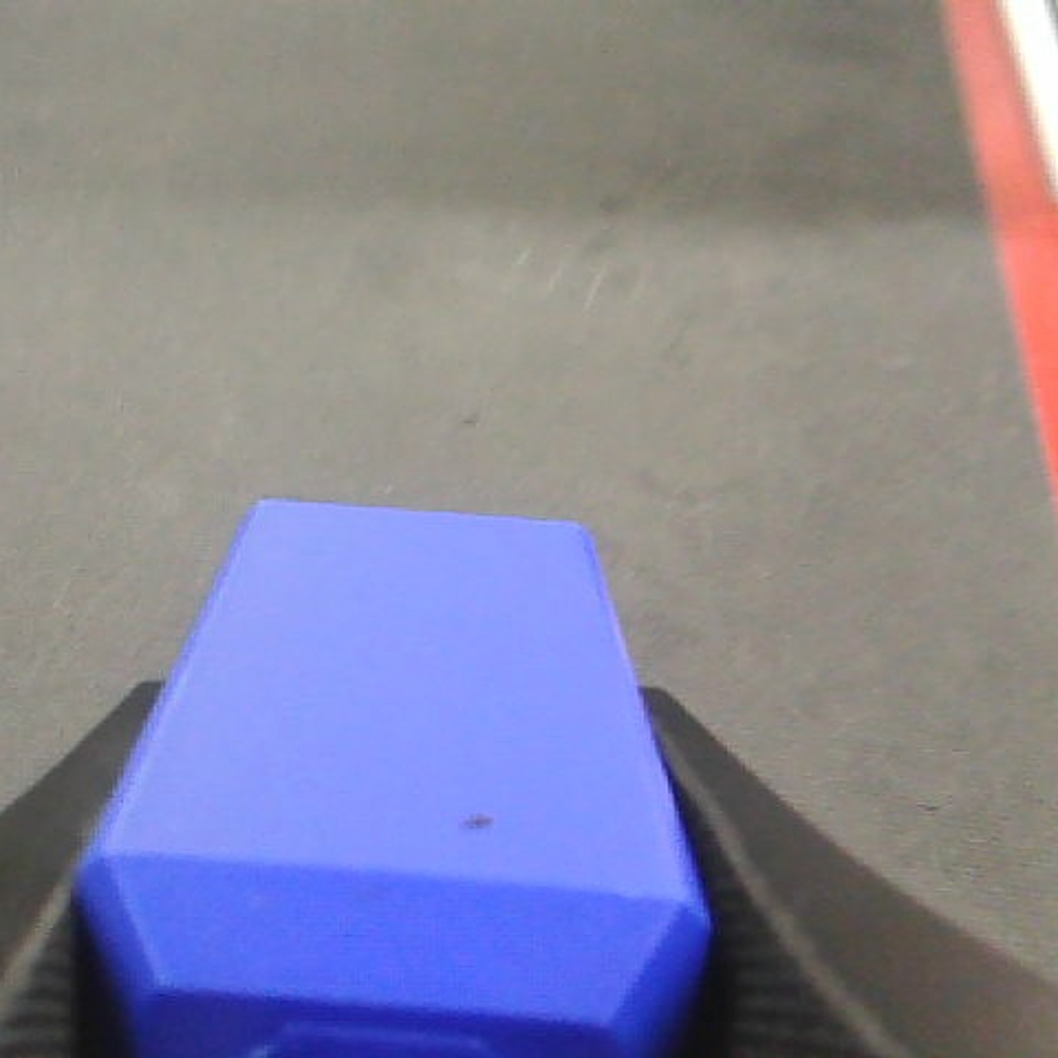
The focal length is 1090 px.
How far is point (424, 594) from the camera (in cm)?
12.4
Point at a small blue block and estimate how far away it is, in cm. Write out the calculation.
Pixel: (406, 728)
Edge pixels: (122, 779), (668, 779)
Span in pixels = 668 − 122 = 546 px
Physical span ≈ 4.6 cm
Distance = focal length × physical span / span in pixels = 1090 × 4.6 / 546 = 9.2 cm
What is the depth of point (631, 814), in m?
0.089
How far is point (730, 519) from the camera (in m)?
0.432
